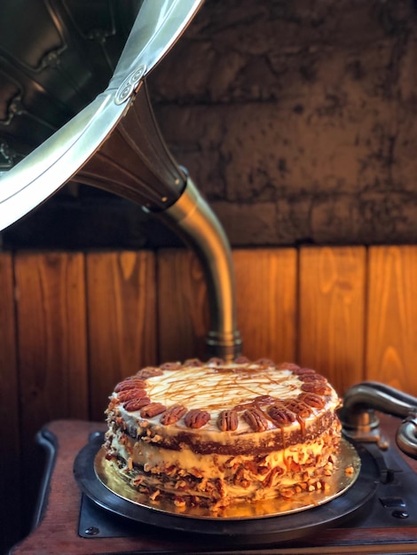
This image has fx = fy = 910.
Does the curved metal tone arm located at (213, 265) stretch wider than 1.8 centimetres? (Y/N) Y
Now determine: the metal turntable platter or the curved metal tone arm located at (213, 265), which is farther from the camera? the curved metal tone arm
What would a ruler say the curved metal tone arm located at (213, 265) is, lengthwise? ~22.5 centimetres
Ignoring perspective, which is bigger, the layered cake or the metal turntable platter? the metal turntable platter
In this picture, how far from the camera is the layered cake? ~85.2 centimetres
